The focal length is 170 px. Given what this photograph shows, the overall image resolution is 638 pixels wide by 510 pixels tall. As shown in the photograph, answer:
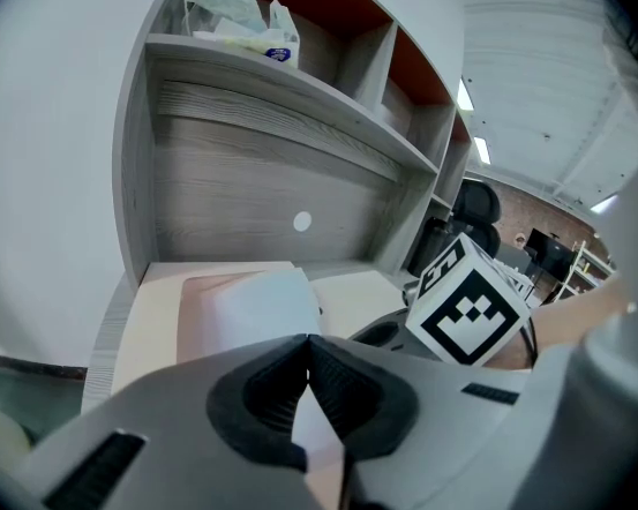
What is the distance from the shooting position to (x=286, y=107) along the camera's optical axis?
24.7 centimetres

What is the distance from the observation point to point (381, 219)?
1.878ft

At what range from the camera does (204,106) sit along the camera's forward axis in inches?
7.28

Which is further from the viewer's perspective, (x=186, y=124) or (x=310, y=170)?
(x=310, y=170)

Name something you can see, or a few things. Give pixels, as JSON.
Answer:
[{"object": "tissue pack", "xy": [241, 13]}, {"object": "paper", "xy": [253, 307]}]

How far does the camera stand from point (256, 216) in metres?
0.341

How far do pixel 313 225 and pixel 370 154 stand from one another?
0.237 meters

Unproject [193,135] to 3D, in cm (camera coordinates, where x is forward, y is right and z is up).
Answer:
(20.5, -19.9, 19.2)

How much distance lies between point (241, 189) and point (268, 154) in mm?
84

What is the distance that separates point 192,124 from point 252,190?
158 millimetres

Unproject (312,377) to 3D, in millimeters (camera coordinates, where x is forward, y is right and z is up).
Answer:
(98, -4, -79)

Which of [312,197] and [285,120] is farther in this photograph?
[312,197]

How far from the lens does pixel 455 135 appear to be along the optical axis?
483 millimetres

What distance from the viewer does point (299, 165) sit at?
0.334 meters

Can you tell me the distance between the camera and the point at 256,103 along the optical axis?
220mm

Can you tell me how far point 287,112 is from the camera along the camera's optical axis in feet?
0.829

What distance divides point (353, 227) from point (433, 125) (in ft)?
1.311

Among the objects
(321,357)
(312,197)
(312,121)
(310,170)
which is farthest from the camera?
(312,197)
